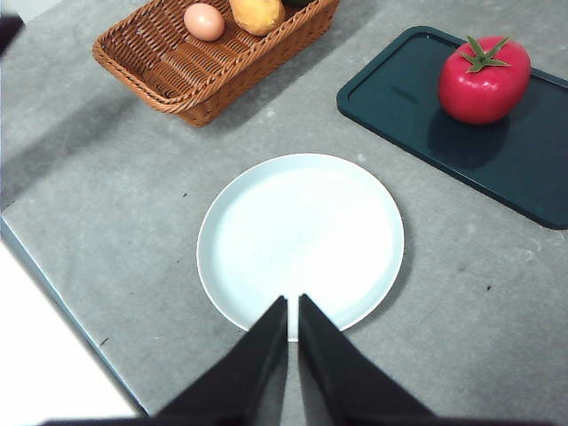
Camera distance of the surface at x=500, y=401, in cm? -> 28.4
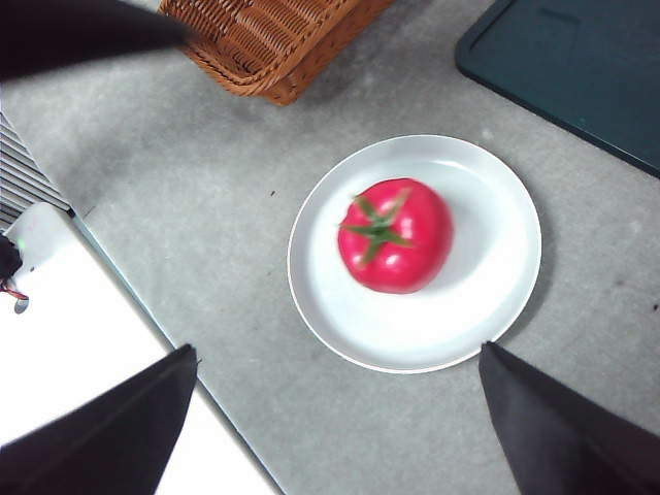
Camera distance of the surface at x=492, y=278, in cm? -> 32.5
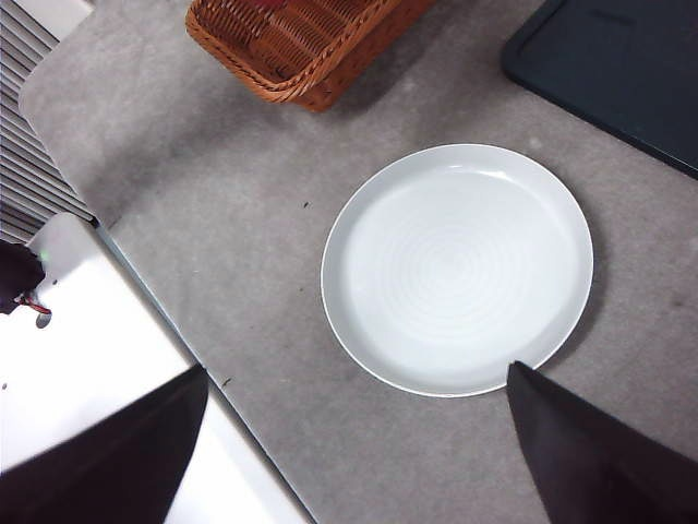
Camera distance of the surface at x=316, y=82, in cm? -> 39.0
